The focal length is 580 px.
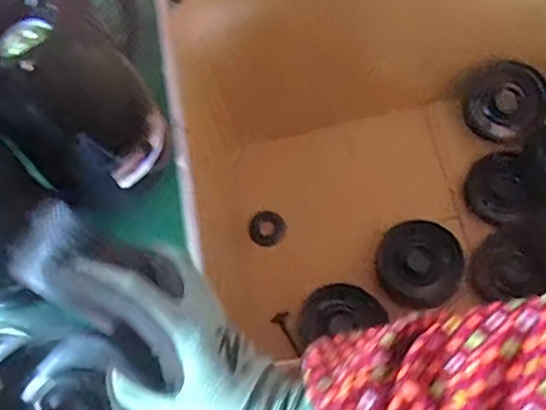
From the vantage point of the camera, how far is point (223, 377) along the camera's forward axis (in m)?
0.315

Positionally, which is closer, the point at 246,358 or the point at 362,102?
the point at 246,358

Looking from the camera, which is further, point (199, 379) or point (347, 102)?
point (347, 102)

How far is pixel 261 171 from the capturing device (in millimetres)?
956

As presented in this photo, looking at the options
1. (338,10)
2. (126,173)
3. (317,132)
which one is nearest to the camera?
(126,173)

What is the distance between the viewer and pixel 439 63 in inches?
37.24

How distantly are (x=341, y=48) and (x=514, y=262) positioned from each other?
0.422 m

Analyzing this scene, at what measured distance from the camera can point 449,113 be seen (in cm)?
95.8

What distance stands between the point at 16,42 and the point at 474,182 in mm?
727

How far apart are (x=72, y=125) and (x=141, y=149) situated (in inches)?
2.67

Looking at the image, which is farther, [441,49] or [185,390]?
[441,49]

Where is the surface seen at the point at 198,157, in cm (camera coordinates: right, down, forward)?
(-11.9, -7.6, 92.5)

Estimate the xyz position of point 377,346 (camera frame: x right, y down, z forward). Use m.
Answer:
(0.054, 0.074, 0.304)

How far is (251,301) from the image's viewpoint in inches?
36.54

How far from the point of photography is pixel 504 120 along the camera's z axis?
3.062ft

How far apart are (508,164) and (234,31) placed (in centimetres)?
47.7

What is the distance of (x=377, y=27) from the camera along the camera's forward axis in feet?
2.970

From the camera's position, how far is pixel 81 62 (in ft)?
1.542

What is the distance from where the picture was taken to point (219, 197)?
3.079 feet

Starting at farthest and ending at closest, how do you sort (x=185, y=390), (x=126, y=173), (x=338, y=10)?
(x=338, y=10), (x=126, y=173), (x=185, y=390)

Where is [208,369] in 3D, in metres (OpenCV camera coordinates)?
(-0.035, 0.090, 0.315)

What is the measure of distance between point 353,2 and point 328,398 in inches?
27.33

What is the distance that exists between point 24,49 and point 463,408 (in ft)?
1.278
